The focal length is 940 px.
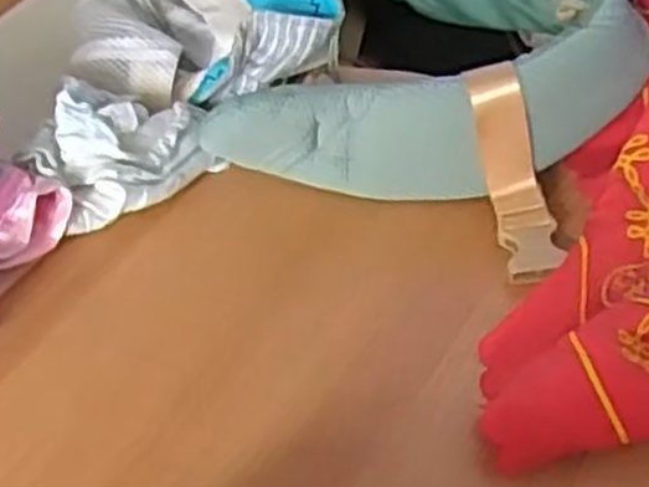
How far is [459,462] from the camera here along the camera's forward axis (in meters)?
0.434

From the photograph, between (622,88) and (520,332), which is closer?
(520,332)

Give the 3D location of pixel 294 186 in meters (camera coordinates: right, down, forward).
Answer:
(-0.018, -0.033, 0.570)

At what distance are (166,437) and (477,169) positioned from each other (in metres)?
0.227

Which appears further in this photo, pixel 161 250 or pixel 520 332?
pixel 161 250

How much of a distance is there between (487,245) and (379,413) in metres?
0.122

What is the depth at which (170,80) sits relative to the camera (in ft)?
1.948

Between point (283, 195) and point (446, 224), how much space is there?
0.099m

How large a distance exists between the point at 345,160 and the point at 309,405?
6.09 inches

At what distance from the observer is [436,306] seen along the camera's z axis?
502 mm

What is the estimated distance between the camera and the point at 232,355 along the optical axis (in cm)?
48.9

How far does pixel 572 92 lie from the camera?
1.723 feet

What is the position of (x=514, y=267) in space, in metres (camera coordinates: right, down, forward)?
(0.101, 0.014, 0.507)

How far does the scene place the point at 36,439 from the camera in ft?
1.460

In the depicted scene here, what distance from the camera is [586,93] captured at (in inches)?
20.86

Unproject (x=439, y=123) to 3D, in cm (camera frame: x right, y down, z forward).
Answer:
(6.2, -6.4, 52.4)

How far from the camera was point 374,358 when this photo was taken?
1.582 feet

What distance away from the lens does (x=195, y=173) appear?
0.563m

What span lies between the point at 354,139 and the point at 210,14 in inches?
6.20

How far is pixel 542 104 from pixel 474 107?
0.129 feet
